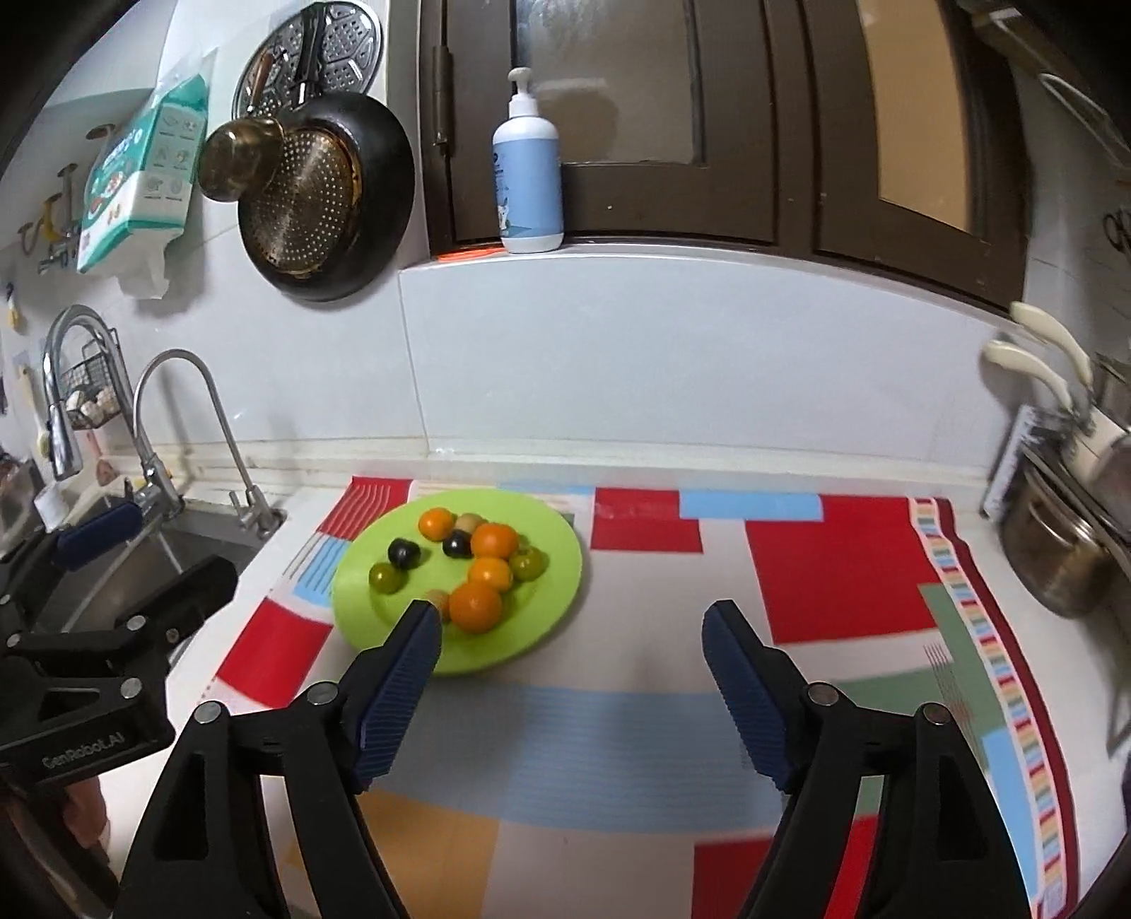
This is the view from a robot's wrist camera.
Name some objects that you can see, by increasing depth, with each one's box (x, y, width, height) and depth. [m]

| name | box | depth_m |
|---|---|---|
| black frying pan | [239, 3, 177, 299] | 0.258 |
| orange fruit | [449, 583, 54, 52] | 0.294 |
| green plate | [332, 489, 250, 185] | 0.308 |
| orange fruit | [467, 557, 46, 36] | 0.327 |
| green fruit | [369, 563, 37, 32] | 0.334 |
| green fruit | [509, 546, 38, 36] | 0.344 |
| orange fruit | [471, 523, 48, 36] | 0.351 |
| black fruit | [387, 538, 34, 32] | 0.355 |
| black fruit | [442, 529, 30, 30] | 0.368 |
| orange fruit | [418, 508, 38, 34] | 0.386 |

